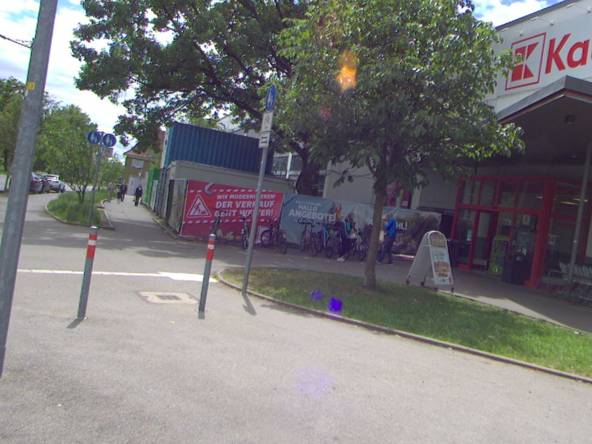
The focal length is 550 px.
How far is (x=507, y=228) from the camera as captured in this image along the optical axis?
22374 millimetres

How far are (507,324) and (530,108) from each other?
19.5 ft

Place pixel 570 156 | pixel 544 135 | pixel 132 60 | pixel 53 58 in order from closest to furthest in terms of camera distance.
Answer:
pixel 53 58 → pixel 544 135 → pixel 570 156 → pixel 132 60

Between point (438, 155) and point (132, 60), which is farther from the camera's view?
point (132, 60)

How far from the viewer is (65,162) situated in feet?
74.0

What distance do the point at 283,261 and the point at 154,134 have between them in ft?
35.9

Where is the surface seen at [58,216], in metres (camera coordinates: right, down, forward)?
(-8.35, -0.20, 19.56)

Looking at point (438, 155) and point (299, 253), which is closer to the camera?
point (438, 155)

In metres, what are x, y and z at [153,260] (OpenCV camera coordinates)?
(-3.12, 0.80, 12.14)

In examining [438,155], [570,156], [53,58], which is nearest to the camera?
[53,58]

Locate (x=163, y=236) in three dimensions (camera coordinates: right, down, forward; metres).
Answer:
(-4.66, 0.48, 19.41)

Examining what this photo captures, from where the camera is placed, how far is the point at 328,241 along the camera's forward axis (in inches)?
753

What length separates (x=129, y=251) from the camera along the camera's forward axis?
43.5ft

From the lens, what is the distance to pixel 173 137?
1222 inches

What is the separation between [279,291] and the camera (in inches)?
372

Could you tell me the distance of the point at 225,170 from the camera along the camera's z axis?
28351mm

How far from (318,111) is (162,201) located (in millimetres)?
23651

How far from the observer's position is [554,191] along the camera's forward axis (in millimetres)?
17402

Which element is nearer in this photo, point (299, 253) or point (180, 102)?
point (299, 253)

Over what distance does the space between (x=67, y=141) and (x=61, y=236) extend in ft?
28.1

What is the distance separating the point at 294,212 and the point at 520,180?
810 centimetres

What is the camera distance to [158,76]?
22.8m

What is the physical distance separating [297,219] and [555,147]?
9.09 meters
